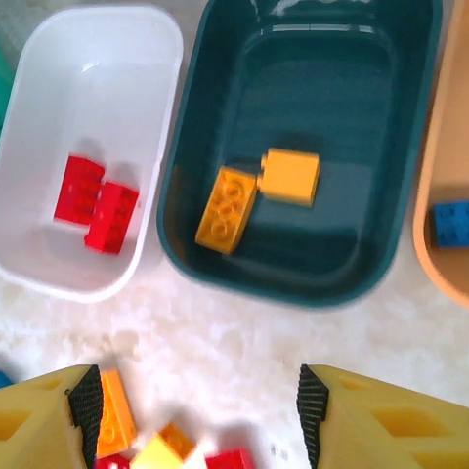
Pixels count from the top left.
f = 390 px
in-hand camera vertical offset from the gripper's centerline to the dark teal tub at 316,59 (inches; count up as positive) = 3
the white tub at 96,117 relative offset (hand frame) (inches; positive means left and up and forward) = 4, 1, 13
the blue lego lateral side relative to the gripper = right
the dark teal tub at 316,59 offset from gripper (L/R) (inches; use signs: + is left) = -4
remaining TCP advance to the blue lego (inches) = 7
